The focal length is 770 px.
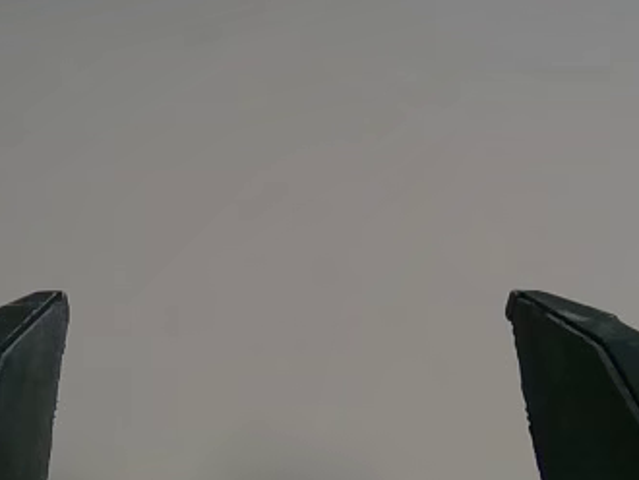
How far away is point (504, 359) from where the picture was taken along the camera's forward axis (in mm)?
249

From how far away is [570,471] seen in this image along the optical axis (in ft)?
0.35

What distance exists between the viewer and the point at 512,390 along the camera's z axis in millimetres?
237

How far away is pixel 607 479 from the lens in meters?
0.10

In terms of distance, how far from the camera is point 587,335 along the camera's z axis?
4.20 inches

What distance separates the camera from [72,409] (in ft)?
0.77
